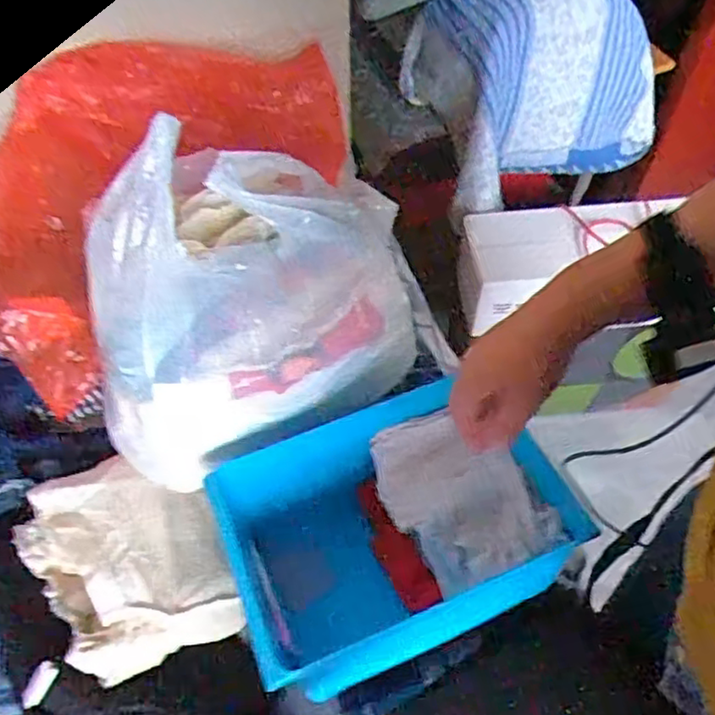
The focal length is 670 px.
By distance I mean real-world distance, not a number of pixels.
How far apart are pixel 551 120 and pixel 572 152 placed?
108 mm

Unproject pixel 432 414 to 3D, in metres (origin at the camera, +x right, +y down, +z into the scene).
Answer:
(0.071, 0.054, 0.630)

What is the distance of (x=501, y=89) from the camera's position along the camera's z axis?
105.8 centimetres

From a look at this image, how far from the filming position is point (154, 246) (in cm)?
53.3

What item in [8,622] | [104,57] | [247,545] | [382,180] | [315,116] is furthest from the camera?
[382,180]

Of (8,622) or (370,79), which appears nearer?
(8,622)

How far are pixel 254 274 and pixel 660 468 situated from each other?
0.42m

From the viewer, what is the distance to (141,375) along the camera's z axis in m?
0.55

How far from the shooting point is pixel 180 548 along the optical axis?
61.4 cm

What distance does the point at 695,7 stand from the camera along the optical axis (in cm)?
132.1

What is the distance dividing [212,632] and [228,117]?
602 millimetres

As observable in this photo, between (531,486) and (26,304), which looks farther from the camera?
(26,304)

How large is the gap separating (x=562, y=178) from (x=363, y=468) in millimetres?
933

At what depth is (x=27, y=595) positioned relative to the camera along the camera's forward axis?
62.4 cm

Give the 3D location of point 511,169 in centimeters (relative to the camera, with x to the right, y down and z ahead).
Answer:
(28.5, -34.9, 123.9)

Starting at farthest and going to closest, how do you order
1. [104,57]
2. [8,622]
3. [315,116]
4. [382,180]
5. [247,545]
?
[382,180] > [315,116] > [104,57] > [8,622] > [247,545]

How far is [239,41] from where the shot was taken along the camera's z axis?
0.70 meters

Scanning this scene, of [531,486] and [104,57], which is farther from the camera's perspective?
[104,57]

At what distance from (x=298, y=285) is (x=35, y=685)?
1.299 feet

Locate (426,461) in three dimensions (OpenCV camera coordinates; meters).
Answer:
(0.064, 0.096, 0.619)

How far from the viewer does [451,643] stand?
1.933ft

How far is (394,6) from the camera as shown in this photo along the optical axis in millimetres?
1044

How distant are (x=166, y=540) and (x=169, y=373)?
172mm
